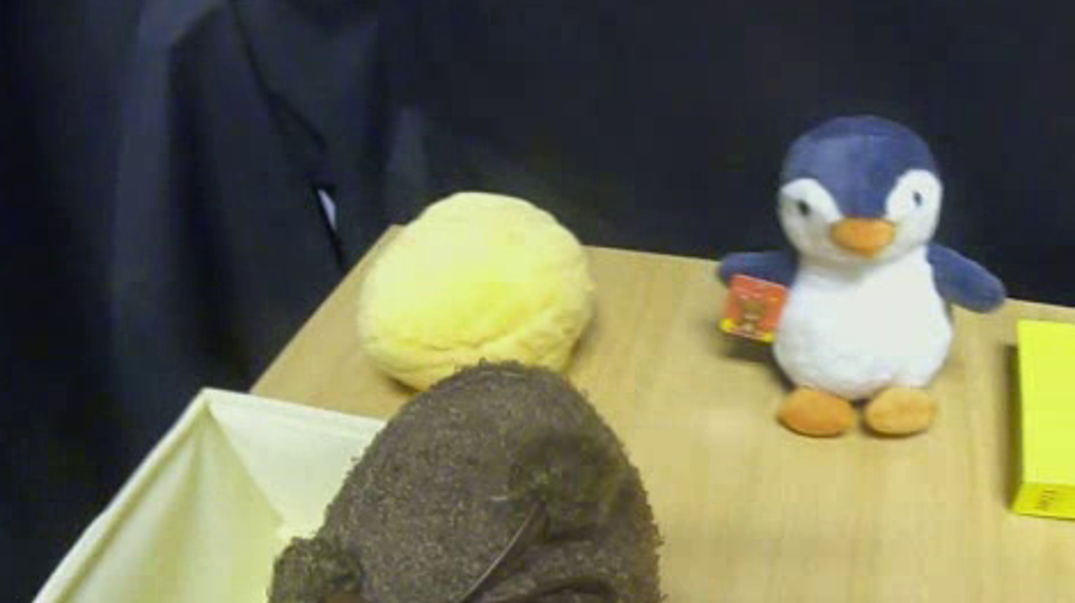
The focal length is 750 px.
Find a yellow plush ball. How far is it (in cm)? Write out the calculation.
Pixel: (475, 287)
Endpoints: (358, 305), (589, 269)
Apparent span = √((589 - 358)² + (305 - 269)²) = 234 px
Real span ≈ 16.0 cm
Depth = focal length × real span / apparent span = 750 × 16.0 / 234 = 51.3 cm
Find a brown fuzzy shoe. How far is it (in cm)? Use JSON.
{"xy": [464, 594], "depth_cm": 11.7}
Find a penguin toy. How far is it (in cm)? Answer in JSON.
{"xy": [860, 276], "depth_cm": 44.0}
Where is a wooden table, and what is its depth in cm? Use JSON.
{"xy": [920, 599], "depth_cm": 38.5}
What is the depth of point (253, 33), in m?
0.727
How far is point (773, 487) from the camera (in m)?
0.460
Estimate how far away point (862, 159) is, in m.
0.398
